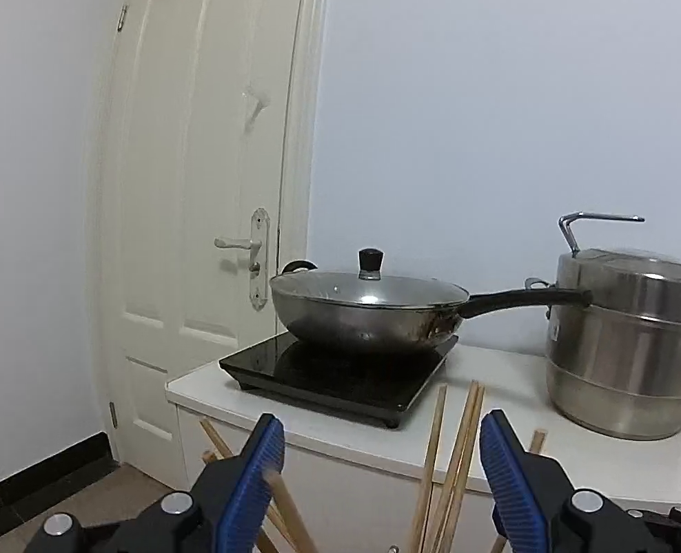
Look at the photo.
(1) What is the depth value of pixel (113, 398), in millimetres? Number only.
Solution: 1471
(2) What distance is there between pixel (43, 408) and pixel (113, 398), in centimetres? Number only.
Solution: 30.6
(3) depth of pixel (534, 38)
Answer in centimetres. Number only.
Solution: 73.1
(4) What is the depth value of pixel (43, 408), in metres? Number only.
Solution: 1.267
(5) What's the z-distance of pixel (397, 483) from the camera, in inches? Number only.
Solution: 16.8
